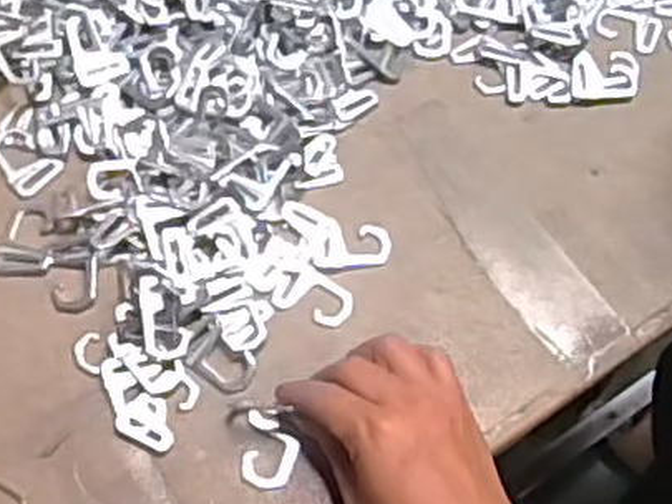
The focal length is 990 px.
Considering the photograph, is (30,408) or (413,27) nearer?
(30,408)

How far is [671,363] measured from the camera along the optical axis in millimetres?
922

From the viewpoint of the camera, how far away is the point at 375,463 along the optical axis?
0.43 meters

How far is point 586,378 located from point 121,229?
0.871 ft

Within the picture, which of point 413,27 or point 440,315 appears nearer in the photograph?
point 440,315

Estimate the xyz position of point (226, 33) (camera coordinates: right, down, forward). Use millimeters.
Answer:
(-65, -130, 593)

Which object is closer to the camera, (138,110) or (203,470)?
(203,470)

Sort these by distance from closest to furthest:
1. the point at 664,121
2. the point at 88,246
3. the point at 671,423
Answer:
1. the point at 88,246
2. the point at 664,121
3. the point at 671,423

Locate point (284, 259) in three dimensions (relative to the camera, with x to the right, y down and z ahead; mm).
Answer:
(-28, 4, 546)

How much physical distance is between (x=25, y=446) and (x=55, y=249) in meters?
0.11

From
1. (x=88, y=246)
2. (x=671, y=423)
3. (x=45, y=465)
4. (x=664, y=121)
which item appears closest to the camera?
(x=45, y=465)

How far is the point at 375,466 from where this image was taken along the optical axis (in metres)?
0.43

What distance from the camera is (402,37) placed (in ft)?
2.02

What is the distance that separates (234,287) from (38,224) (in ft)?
0.38

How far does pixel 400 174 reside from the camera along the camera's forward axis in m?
0.58

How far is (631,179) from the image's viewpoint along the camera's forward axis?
0.59 meters

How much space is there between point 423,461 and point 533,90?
0.27 meters

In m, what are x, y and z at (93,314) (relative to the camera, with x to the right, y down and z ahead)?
(-0.128, 0.033, 0.530)

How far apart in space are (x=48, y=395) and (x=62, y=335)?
0.107 feet

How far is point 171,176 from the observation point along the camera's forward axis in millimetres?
556

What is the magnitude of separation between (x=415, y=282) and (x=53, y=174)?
21.3cm

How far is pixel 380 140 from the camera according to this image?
1.929 feet

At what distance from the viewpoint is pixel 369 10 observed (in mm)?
616
